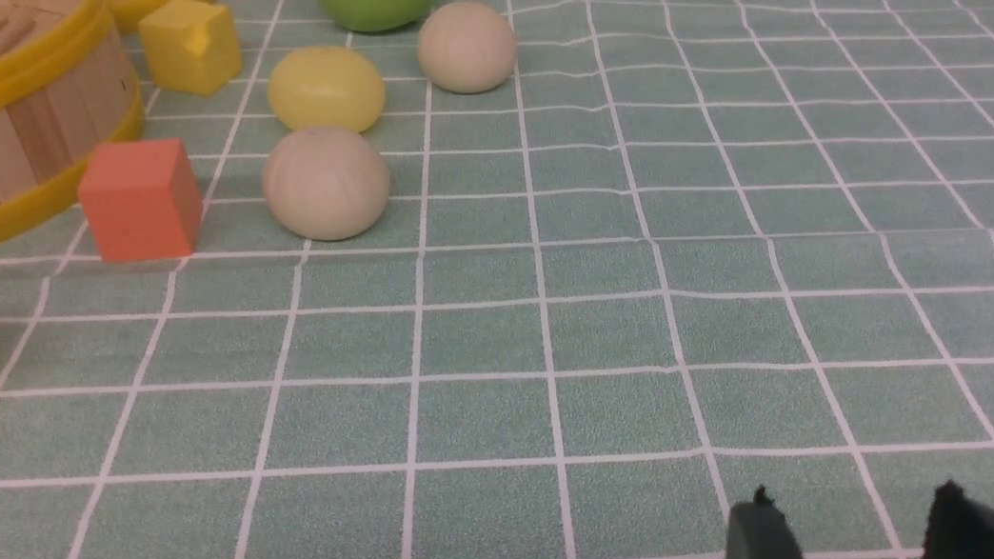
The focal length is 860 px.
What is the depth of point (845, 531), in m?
0.257
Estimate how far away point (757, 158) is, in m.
0.413
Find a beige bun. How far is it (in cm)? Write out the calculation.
Position in the image: (324, 172)
Edge pixels: (263, 184), (389, 184)
Span in the image = 389 - 263 = 126 px
Physical span ~ 5.2 cm
Distance = focal length * physical span / span in the image = 860 * 5.2 / 126 = 35.5 cm
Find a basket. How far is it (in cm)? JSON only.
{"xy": [10, 72], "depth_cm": 34.6}
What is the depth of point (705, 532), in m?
0.258
